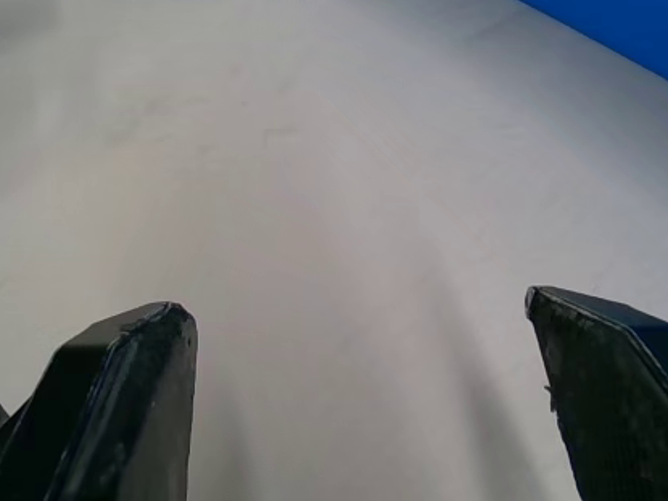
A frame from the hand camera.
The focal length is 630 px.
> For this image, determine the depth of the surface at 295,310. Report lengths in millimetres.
179 millimetres.
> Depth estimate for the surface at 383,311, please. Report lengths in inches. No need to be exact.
7 inches.
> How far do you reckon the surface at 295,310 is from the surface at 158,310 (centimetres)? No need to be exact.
9 centimetres.
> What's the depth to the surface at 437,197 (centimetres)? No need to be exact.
19 centimetres.
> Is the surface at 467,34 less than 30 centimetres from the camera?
Yep.
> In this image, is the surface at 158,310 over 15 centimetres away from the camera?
Nope.
